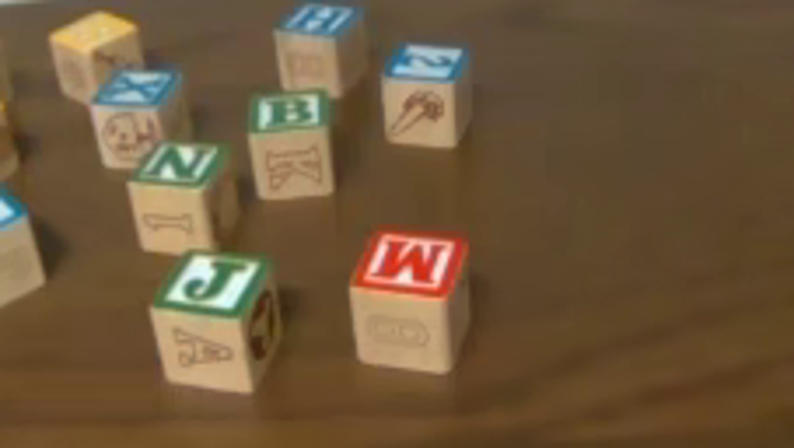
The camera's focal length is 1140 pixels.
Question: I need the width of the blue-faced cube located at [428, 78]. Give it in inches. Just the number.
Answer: 1.3

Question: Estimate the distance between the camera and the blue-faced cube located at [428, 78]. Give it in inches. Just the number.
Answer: 17.3

